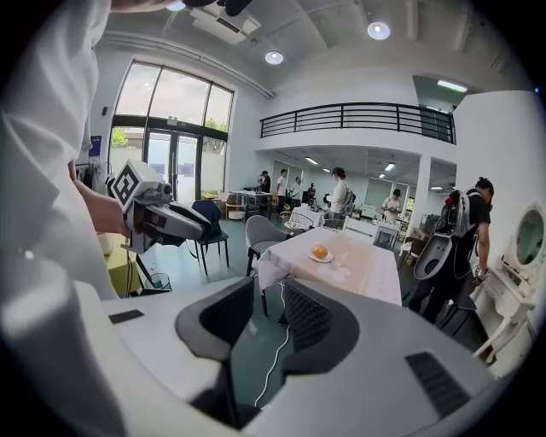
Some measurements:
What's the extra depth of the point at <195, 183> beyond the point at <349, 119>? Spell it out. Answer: ninety-two centimetres
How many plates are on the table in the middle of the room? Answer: There is one plate on the table.
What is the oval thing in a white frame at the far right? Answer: A mirror
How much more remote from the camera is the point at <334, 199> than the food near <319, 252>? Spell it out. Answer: one hundred forty-nine centimetres
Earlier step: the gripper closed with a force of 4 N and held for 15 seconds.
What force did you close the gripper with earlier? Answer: I closed the gripper with a force of 4 N.
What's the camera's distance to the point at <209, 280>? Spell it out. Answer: one hundred thirty-four centimetres
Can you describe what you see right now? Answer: I see a bright, high-ceilinged room with a cloth-covered table holding an orange-coloured item on a plate, several people around the room, tall windows on the left and a black-railed balcony above.
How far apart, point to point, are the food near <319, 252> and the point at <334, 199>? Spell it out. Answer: one hundred seventy-nine centimetres
